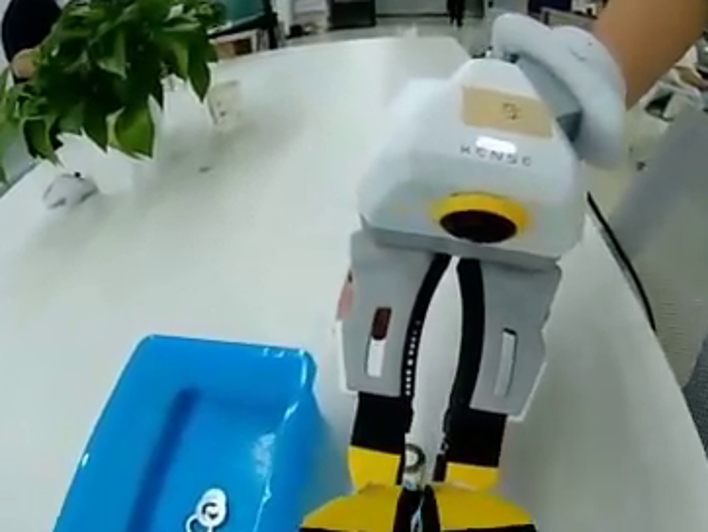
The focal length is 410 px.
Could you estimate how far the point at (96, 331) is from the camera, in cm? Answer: 32.6 cm
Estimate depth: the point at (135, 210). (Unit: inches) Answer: 19.7 in
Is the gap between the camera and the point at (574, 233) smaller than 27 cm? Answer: yes
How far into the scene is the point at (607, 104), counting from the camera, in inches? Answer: 4.1 in
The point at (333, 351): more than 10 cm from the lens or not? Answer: yes
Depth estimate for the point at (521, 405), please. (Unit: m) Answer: 0.143 m
